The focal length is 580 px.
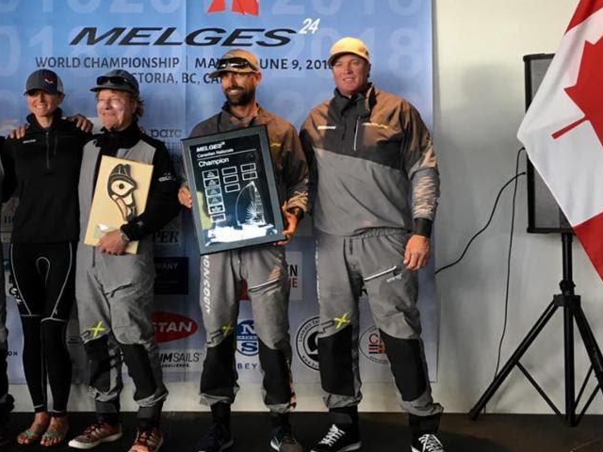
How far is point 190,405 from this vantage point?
3.13 meters

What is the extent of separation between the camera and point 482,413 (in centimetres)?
316

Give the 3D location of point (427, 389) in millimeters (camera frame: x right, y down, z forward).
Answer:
(537, 699, 2471)

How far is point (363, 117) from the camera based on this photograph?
2.54m

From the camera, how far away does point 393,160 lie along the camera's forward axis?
2544 millimetres

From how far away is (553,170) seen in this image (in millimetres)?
2301

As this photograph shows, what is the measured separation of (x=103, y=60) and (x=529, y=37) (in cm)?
234

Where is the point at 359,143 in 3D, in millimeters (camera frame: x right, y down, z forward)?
(252, -359, 2518)

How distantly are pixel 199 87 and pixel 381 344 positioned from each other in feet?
5.62

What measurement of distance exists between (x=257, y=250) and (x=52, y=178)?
1002mm

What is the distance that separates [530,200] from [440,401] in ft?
3.92

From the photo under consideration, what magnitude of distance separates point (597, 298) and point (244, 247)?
6.73 feet

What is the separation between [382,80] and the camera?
3146 millimetres

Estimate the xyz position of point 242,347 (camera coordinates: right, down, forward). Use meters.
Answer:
(-0.32, 0.66, 3.15)

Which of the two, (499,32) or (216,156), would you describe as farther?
(499,32)

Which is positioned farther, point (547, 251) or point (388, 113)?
point (547, 251)

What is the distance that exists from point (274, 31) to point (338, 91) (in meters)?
0.78

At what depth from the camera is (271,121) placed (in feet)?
8.57

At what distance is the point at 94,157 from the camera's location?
8.57 ft

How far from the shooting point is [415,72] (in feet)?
10.3
